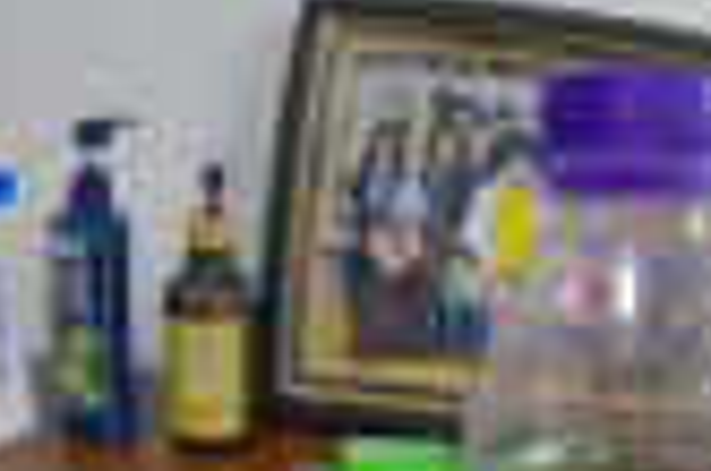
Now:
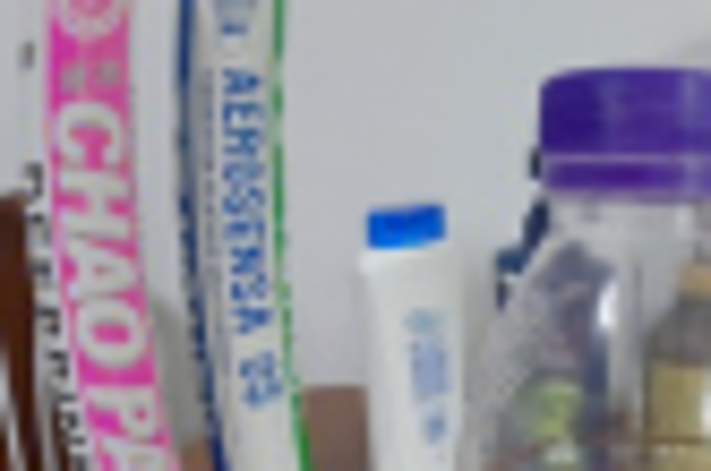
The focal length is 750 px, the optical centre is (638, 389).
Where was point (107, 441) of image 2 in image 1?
out of view
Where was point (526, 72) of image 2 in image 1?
[137, 54]
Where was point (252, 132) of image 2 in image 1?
out of view
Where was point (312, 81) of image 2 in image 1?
out of view
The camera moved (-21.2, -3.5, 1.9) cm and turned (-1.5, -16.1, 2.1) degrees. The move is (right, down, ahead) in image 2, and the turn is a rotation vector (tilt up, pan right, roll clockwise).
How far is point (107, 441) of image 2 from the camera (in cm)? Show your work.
Same point in image 1: out of view, so can't triangulate
Estimated depth: about 31.0 cm
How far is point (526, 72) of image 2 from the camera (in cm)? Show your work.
Same point in image 1: (137, 54)
Lens distortion: too large to triangulate
Estimated depth: about 58.8 cm
